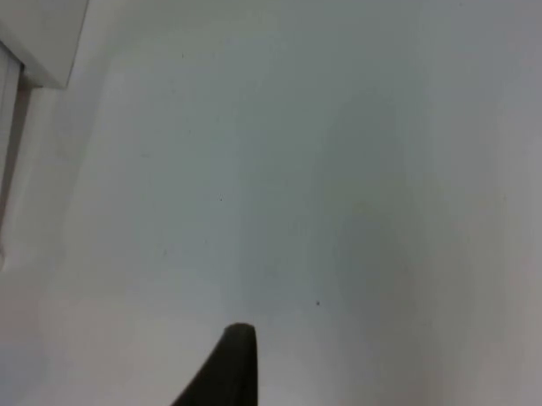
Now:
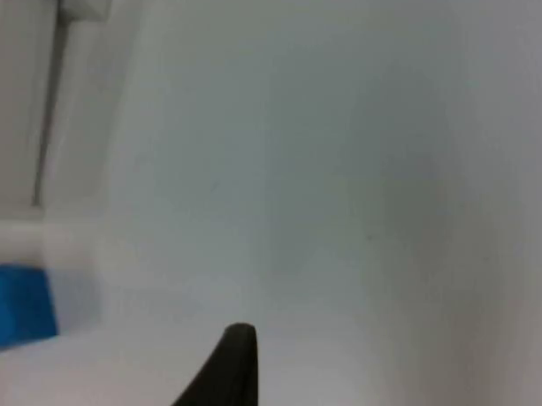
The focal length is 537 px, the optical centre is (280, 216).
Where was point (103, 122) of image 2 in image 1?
[62, 185]
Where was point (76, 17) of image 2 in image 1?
[38, 84]
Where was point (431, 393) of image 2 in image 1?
out of view
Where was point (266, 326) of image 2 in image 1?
hidden
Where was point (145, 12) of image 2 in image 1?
[106, 81]
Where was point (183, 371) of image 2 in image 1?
out of view
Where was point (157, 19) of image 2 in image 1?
[118, 87]
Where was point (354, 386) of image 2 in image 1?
out of view
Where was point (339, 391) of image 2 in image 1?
out of view
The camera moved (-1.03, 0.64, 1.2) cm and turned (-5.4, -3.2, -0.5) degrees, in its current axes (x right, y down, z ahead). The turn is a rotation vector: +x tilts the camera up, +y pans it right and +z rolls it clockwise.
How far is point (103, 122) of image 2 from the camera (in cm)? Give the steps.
Same point in image 1: (62, 185)
Lens distortion: small
Without the rotation = (62, 185) rotated by (5.4, 3.2, 0.5) degrees = (95, 133)
Shift in y = 133 - 122 = 11 px
Pixels from centre = 133 - 216 = -83 px
Depth = (focal length * move down - pixels from centre * move ahead) / shift = (537 * 0.64 - (-83) * 1.2) / 11 = (343.68 - (-99.6)) / 11 = 443.28 / 11 = 40.3 cm
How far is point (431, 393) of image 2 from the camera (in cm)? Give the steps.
Same point in image 1: out of view, so can't triangulate
Estimated depth ~ 33.1 cm
